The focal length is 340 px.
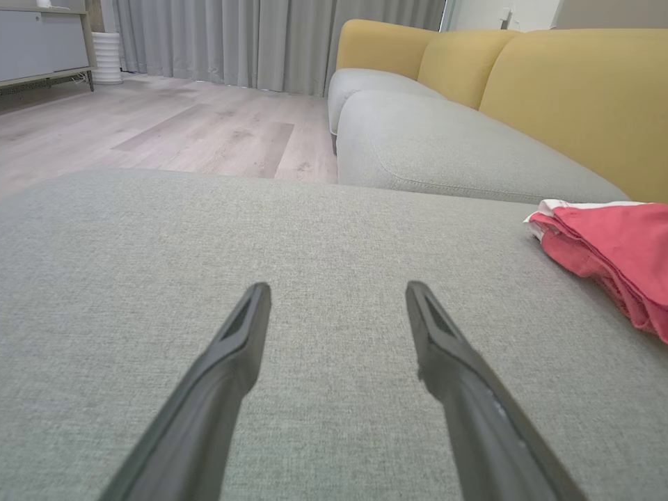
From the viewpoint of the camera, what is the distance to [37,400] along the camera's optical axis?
14.6cm

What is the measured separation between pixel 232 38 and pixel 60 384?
3760mm

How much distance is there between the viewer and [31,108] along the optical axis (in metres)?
1.881

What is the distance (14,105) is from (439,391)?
2740mm

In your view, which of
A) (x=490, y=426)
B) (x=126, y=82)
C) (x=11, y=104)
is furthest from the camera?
(x=126, y=82)

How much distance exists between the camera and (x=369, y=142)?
808mm

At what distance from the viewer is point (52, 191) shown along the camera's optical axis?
33.6 centimetres

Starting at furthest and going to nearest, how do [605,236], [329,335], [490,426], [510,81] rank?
1. [510,81]
2. [605,236]
3. [329,335]
4. [490,426]

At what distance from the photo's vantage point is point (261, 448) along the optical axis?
14.1cm

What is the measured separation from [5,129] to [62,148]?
41.2 cm

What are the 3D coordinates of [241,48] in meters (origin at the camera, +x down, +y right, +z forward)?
(-1.908, -0.870, 3.253)

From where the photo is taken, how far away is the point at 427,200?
40.5 cm

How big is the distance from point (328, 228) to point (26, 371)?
0.218 metres

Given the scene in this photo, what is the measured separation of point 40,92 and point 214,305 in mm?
2994

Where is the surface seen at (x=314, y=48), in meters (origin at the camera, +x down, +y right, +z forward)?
(-1.919, -0.183, 3.279)

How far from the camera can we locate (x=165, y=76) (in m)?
3.353

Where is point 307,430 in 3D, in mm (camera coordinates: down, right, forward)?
(81, -12, 149)

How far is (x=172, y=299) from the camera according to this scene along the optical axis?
0.206 metres

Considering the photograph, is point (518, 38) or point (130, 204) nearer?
point (130, 204)

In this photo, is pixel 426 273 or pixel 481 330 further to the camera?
pixel 426 273

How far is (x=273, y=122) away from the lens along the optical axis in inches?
88.81

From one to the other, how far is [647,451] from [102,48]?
3.454m

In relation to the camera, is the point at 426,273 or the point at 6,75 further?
the point at 6,75
